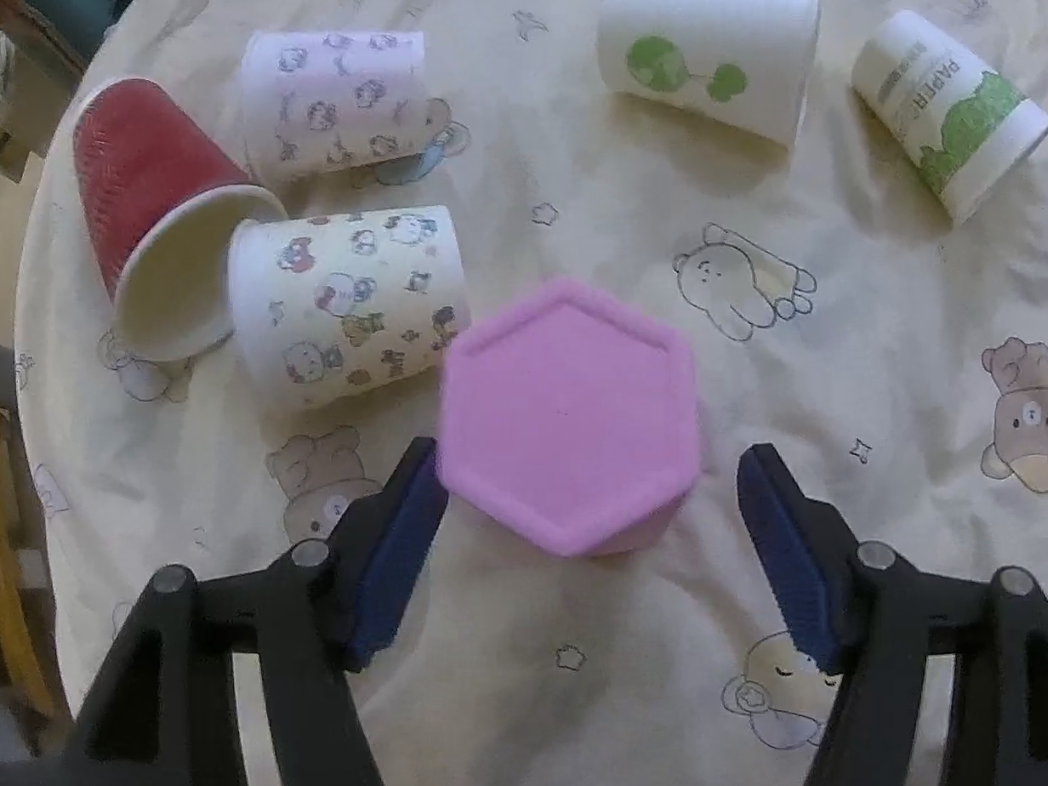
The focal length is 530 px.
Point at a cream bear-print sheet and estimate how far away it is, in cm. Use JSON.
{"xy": [987, 390], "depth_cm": 17.4}
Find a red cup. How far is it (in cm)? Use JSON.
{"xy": [164, 198], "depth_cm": 13.2}
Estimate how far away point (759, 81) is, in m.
0.16
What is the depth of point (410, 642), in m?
0.15
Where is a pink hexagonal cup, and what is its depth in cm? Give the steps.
Location: (571, 436)
Endpoints: (449, 351), (690, 485)
Size in the image = √((690 - 449)² + (485 - 351)²) = 276 px
True size ≈ 5.2 cm
Distance = focal length × true size / size in the image = 530 × 5.2 / 276 = 10.0 cm
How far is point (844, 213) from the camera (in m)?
0.20
